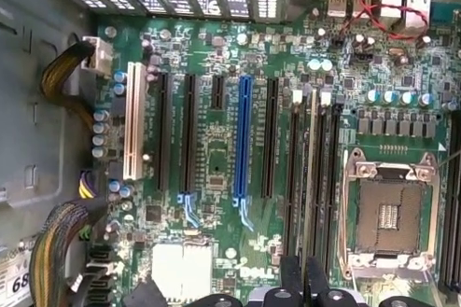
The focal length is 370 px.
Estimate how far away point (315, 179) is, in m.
0.279
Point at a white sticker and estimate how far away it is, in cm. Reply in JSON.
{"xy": [10, 282], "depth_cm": 21.0}
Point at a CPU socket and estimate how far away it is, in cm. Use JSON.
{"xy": [389, 214], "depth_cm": 28.4}
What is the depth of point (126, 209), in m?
0.279
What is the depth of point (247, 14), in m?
0.271
